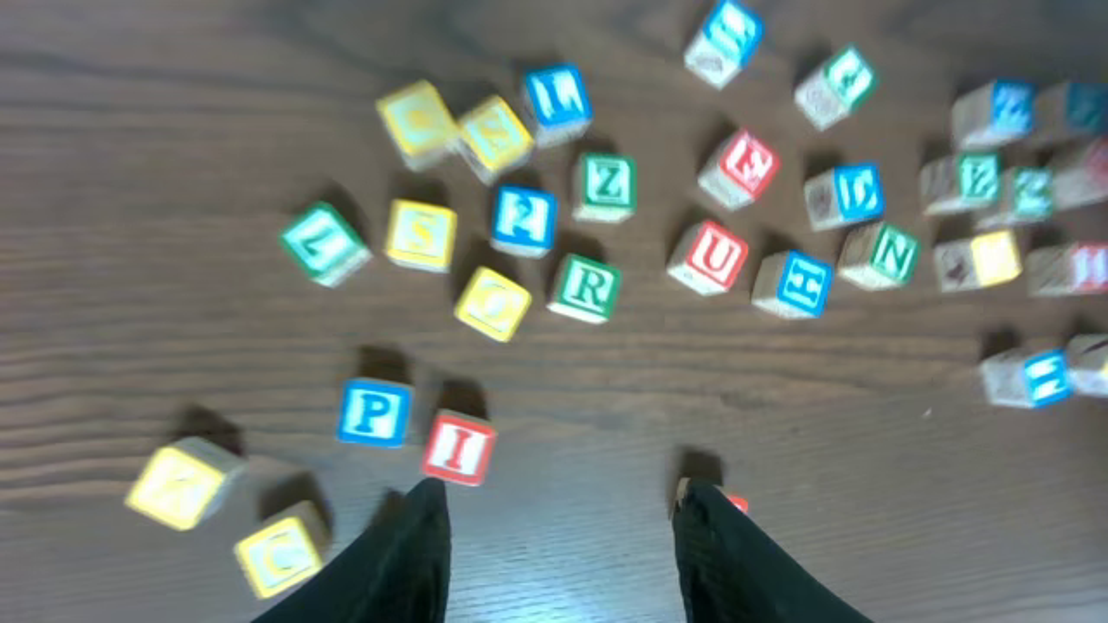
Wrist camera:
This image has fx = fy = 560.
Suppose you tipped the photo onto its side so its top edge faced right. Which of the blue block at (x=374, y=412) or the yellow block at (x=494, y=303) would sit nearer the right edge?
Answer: The yellow block.
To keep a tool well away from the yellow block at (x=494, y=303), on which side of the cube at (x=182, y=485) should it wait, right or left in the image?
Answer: Left.
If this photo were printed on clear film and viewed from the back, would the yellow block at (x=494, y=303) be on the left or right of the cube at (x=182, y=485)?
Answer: Left.
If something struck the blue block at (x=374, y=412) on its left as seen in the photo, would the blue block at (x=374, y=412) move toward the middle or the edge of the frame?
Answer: The middle.
